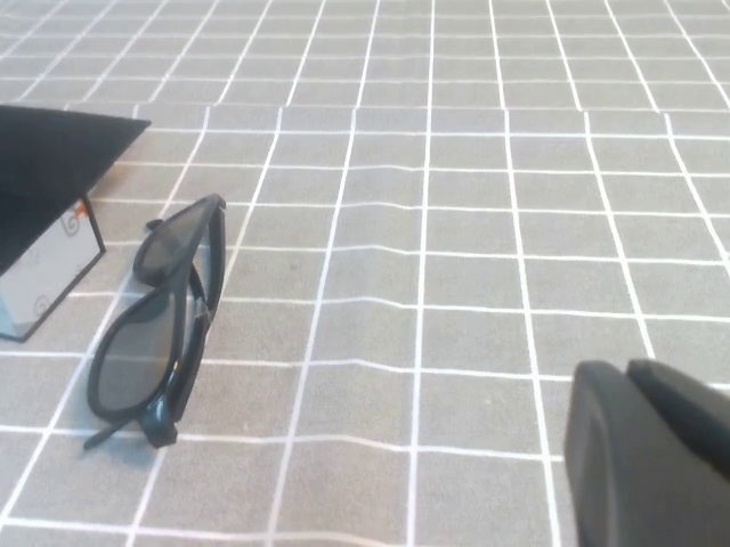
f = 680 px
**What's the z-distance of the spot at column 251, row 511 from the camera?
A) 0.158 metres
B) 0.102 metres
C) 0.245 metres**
C) 0.245 metres

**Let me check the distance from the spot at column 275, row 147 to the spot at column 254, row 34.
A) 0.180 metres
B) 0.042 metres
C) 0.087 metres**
A) 0.180 metres

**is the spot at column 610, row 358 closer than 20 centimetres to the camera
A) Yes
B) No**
B) No

